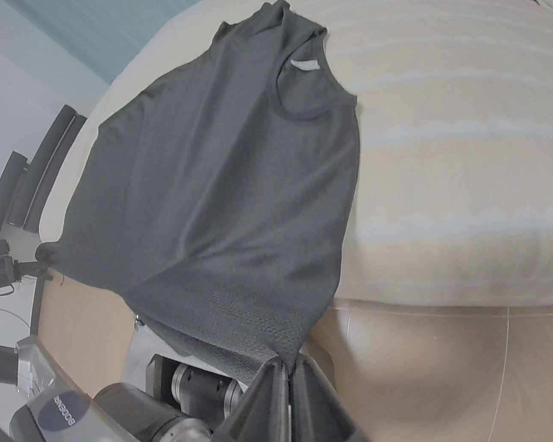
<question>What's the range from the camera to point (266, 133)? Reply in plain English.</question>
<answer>Estimated at 20.7 cm.</answer>
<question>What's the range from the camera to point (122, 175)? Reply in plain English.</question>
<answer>Estimated at 32.1 cm.</answer>
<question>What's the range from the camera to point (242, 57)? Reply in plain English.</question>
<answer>Estimated at 30.1 cm.</answer>
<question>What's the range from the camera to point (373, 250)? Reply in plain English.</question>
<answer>Estimated at 15.2 cm.</answer>
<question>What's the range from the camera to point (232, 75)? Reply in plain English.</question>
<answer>Estimated at 28.7 cm.</answer>
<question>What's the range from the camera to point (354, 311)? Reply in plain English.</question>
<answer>Estimated at 49.0 cm.</answer>
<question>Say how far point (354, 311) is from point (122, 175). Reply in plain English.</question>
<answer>About 56.2 cm apart.</answer>
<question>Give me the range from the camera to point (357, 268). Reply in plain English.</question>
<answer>Looks like 17.1 cm.</answer>
